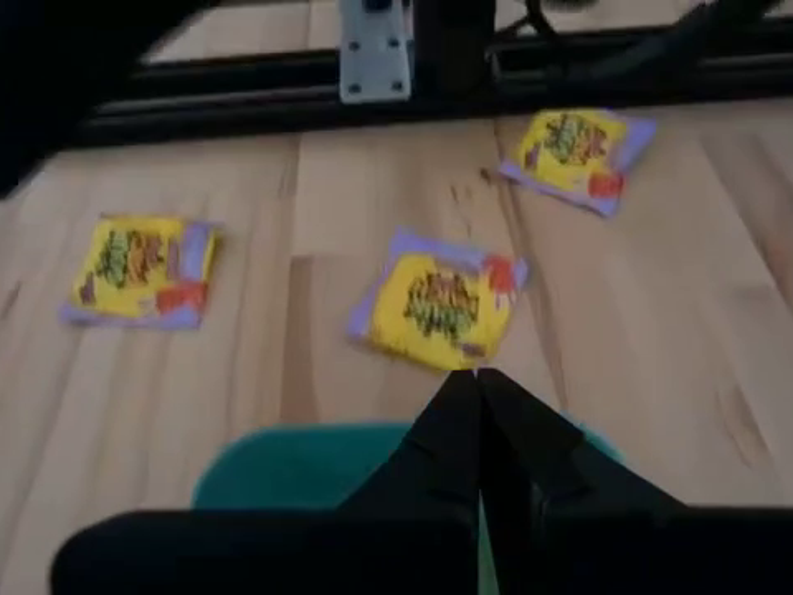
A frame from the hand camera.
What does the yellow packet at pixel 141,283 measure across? ~7.4cm
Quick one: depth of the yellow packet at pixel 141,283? ~30.5cm
